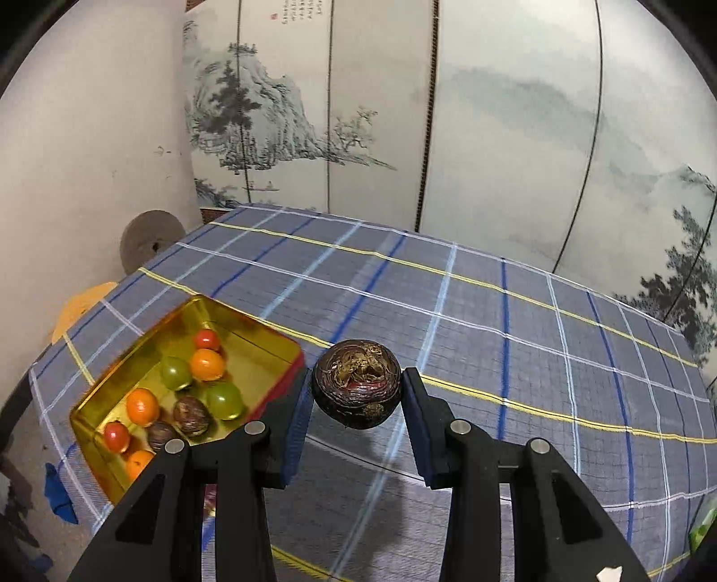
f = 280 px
- Could you check which is nearer to the camera, the dark brown round fruit or the folding painted screen?
- The dark brown round fruit
